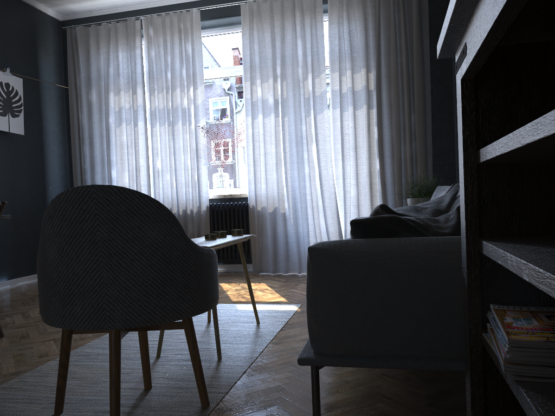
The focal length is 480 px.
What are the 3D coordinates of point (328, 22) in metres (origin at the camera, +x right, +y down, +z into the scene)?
(0.50, -1.90, 4.72)

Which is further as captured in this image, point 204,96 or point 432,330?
point 204,96

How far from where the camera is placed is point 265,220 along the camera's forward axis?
493cm

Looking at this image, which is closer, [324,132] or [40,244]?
[40,244]

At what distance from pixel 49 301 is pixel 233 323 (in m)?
1.50

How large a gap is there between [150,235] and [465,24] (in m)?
1.06

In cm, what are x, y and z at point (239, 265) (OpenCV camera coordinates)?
(-41, 54, 518)

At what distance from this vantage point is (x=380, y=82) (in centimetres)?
457

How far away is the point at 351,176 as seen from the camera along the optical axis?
4.71m

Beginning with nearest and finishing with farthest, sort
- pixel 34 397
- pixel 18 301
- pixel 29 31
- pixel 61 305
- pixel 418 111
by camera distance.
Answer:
pixel 61 305 < pixel 34 397 < pixel 18 301 < pixel 418 111 < pixel 29 31

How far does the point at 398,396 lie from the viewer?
1.77 m

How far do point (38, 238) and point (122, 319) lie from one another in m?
4.16

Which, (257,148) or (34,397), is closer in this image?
(34,397)

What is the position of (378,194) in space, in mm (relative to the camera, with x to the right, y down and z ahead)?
(971, -201, 4618)

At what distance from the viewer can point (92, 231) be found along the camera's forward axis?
1470 mm

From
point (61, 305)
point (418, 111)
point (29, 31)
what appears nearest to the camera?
point (61, 305)

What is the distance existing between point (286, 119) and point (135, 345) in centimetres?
292

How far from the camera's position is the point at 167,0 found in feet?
17.2

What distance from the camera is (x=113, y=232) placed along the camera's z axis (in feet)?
4.84

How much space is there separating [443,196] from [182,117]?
11.5 ft

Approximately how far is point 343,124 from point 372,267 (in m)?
3.37

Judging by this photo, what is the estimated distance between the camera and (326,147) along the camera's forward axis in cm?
473

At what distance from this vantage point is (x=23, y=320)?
10.8ft
